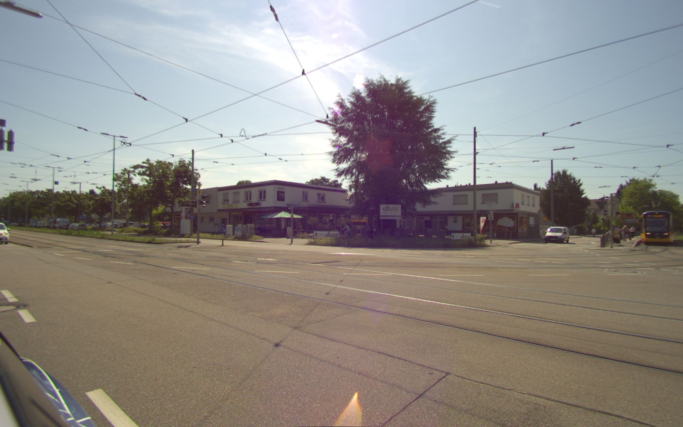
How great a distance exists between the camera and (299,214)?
46.2m

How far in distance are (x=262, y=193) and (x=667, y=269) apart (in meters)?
40.3

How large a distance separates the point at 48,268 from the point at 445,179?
3497 cm

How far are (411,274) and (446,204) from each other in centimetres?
4292

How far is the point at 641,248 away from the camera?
1153 inches

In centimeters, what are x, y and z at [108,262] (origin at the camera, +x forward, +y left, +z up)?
(1446, 929, -200)

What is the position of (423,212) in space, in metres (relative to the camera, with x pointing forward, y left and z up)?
(54.62, -13.45, -0.08)

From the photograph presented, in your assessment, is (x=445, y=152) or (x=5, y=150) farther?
(x=445, y=152)

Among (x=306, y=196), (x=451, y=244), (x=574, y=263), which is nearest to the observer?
(x=574, y=263)

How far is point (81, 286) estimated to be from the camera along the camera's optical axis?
832cm

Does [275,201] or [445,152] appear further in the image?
[275,201]

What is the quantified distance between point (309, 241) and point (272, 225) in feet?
61.8

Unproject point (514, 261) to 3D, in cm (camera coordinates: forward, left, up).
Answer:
(1646, -829, -219)

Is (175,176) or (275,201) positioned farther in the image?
(175,176)

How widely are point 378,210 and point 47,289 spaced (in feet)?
119

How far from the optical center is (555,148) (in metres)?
31.6

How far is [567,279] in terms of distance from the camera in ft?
34.2

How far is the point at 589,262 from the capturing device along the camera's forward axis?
16.2 metres

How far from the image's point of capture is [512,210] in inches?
1815

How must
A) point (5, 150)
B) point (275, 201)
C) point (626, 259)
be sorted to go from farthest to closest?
point (275, 201)
point (5, 150)
point (626, 259)

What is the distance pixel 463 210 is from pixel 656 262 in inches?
1336

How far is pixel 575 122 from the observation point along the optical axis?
12926 mm

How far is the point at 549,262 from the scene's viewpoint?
1606 centimetres
